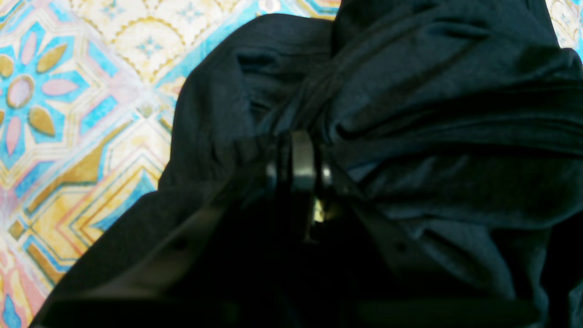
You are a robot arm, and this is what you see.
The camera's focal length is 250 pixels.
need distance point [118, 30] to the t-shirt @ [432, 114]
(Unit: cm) about 15.9 centimeters
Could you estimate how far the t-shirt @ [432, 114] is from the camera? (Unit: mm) about 117 millimeters
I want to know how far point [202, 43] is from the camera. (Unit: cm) about 12.5 centimeters
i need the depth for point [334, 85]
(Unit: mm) about 108 millimeters
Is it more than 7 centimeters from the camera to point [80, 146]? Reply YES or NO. YES
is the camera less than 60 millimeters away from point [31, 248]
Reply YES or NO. NO
